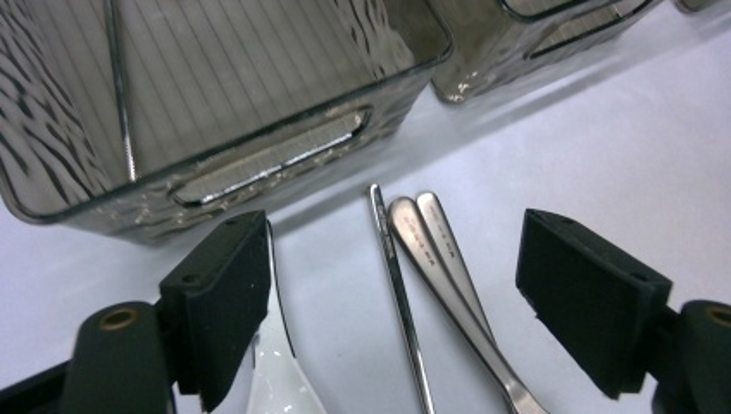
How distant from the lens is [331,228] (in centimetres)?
19.5

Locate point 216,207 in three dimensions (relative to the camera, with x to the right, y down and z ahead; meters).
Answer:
(-0.068, 0.000, 0.170)

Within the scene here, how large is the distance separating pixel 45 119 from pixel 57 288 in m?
0.076

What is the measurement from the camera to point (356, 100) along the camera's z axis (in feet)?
0.435

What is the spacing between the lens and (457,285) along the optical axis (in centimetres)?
19.7

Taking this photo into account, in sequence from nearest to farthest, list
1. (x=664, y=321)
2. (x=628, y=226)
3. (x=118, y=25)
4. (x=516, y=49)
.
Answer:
(x=664, y=321) < (x=516, y=49) < (x=118, y=25) < (x=628, y=226)

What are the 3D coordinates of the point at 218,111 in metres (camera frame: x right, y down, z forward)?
(-0.078, -0.051, 0.198)

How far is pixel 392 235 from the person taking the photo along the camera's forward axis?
0.656 feet

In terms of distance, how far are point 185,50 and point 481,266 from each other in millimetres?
199

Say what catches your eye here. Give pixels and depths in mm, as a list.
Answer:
- knife (449, 250): 201 mm
- metal chopstick (397, 285): 194 mm
- fork (423, 250): 199 mm
- white spoon (285, 388): 175 mm

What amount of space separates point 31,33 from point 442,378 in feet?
0.870

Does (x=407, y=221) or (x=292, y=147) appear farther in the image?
(x=407, y=221)

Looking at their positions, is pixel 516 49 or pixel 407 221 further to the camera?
pixel 407 221

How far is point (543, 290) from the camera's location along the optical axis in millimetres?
92

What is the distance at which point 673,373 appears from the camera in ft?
0.202

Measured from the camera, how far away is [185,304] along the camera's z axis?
6.4 centimetres

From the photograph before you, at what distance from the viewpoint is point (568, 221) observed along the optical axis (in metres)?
0.091
